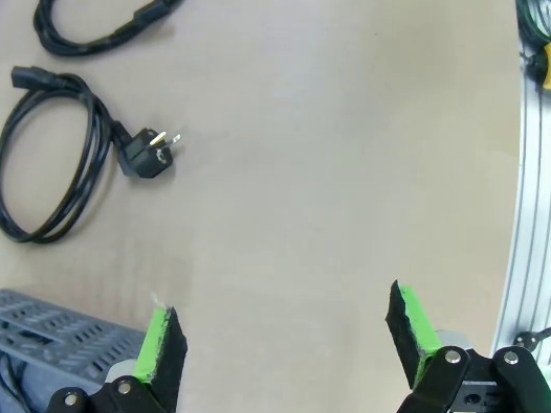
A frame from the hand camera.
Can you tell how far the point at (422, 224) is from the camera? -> Estimated at 31.0 cm.
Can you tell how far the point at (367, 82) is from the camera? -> Estimated at 31.3 cm.
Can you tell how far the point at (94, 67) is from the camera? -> Estimated at 31.6 cm.
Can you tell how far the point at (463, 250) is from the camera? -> Estimated at 31.0 cm.
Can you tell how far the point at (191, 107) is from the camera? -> Estimated at 31.4 cm.
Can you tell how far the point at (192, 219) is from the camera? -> Estimated at 31.3 cm.
